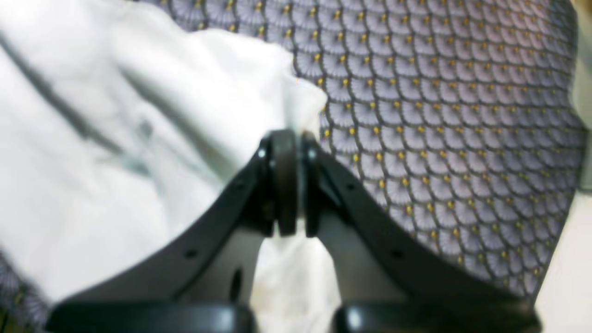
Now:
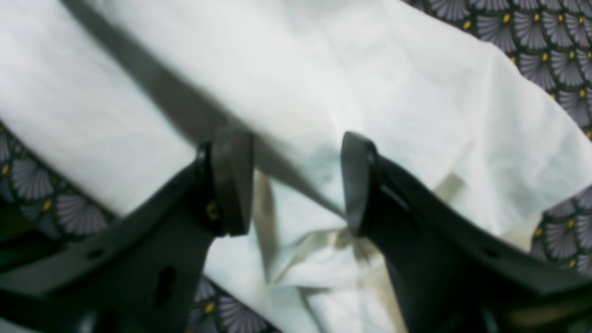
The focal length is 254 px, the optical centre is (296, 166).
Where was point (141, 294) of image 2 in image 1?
on the gripper
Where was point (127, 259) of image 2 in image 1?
on the gripper
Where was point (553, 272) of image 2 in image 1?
on the gripper
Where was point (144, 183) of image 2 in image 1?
[53, 262]
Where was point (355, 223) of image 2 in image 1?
on the gripper
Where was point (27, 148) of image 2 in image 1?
out of view
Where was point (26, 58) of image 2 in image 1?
out of view
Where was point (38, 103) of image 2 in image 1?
out of view
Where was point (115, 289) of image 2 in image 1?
on the gripper
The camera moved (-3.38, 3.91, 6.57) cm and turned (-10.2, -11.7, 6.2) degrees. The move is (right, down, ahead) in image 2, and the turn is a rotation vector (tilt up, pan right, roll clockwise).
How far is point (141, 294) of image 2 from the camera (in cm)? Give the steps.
Same point in image 1: it moves with the camera, so can't triangulate
Depth ≈ 6.1 cm
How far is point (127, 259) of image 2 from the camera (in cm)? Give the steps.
Same point in image 1: it moves with the camera, so can't triangulate
Depth ≈ 5.7 cm
